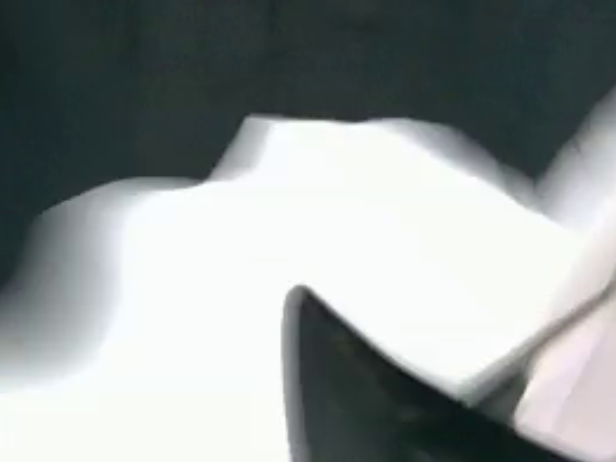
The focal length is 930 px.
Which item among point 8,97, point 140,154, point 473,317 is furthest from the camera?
point 473,317

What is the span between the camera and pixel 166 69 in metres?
0.22

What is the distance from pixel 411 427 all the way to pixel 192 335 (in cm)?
21.8

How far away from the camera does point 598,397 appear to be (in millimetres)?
925

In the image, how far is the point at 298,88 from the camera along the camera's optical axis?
0.27 meters

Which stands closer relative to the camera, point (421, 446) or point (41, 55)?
point (421, 446)

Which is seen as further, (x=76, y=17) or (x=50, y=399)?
(x=50, y=399)

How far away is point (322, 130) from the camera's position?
0.978 ft

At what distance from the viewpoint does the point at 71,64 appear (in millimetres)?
194

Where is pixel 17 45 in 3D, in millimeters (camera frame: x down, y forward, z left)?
(-37, 179, 58)

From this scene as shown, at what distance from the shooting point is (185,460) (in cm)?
35.5

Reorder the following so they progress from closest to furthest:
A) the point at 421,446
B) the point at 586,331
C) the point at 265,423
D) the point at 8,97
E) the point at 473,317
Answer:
the point at 421,446 < the point at 8,97 < the point at 265,423 < the point at 473,317 < the point at 586,331

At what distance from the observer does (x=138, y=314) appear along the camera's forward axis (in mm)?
272

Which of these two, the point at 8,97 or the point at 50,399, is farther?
the point at 50,399

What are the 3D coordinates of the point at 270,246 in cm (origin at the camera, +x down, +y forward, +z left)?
(0.5, 31.3, 1.3)

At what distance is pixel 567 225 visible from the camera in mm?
614

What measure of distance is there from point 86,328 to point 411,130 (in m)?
0.15

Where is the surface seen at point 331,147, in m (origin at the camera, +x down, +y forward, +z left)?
(-0.028, 0.310, -0.007)

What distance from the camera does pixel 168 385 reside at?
311 millimetres

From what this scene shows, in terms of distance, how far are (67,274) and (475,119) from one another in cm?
20.9

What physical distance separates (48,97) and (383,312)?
0.876 ft

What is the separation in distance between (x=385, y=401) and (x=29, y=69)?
0.390ft

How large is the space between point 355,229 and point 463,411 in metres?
0.26
